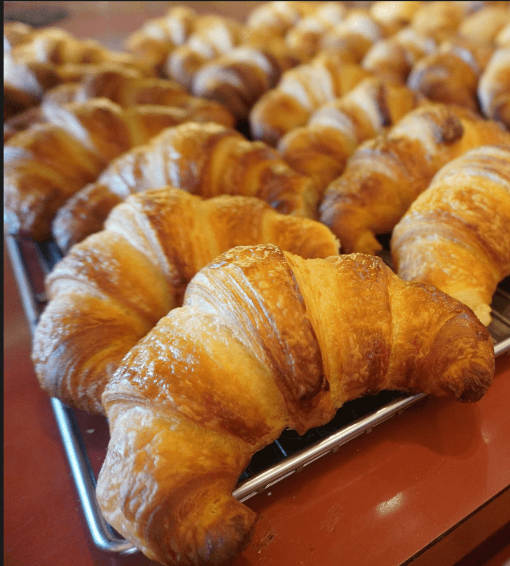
### From the camera, how far is the croissant at (146, 278)?
237 mm

